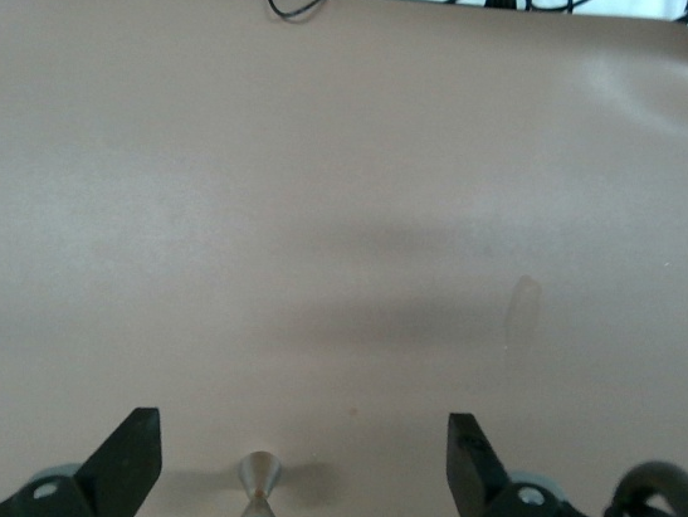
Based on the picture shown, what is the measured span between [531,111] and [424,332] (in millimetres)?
255

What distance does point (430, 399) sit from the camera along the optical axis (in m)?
0.506

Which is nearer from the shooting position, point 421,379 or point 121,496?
point 121,496

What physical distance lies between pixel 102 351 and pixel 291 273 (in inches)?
7.58

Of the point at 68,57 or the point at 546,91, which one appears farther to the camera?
the point at 546,91

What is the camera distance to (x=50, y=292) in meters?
0.446

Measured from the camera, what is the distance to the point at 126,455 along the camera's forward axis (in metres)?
0.131

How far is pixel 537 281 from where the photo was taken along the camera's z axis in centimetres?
51.7

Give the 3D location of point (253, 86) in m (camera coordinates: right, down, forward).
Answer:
(-0.087, -0.166, 0.463)

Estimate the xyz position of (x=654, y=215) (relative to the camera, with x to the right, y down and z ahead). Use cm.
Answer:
(33.8, -4.7, 53.3)

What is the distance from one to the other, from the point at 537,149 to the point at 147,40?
1.314ft

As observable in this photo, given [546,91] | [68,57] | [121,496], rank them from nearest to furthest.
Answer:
[121,496]
[68,57]
[546,91]

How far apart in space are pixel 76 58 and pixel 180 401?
0.336 m

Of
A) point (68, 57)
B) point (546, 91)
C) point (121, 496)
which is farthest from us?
point (546, 91)

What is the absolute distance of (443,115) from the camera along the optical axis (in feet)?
1.615

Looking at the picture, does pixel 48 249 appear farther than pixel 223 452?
No

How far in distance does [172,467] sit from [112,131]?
1.069 ft

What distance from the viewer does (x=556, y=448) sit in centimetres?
53.0

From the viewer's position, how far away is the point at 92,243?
449 mm

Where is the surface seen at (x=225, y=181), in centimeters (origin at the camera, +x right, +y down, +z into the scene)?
(-11.3, -7.4, 46.4)

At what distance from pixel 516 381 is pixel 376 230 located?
0.220 m

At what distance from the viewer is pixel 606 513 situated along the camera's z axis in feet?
0.323

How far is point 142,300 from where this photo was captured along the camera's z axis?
1.505ft
